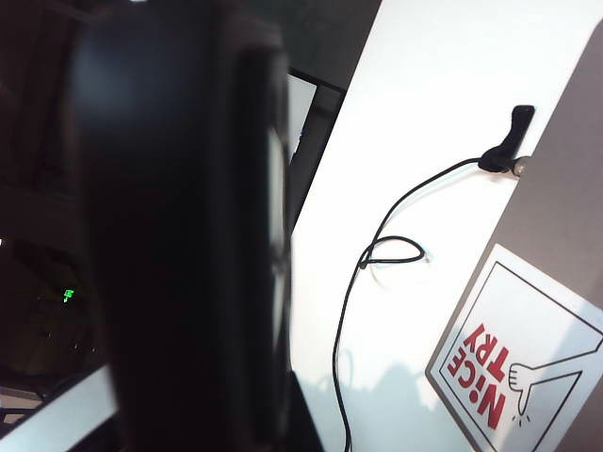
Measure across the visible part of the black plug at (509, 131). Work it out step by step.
Actual size ≈ 4.7 cm
Edge pixels: (493, 172), (520, 105)
Apparent size = √((520 - 493)² + (172 - 105)²) = 72 px
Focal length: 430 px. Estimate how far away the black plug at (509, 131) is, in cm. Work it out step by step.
Distance from the camera = focal length × actual size / apparent size = 430 × 4.7 / 72 = 28.1 cm
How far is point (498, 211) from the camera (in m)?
0.285
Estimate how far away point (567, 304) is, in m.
0.193
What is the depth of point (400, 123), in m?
0.484
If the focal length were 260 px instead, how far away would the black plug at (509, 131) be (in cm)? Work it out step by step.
Distance from the camera = focal length × actual size / apparent size = 260 × 4.7 / 72 = 17.0 cm
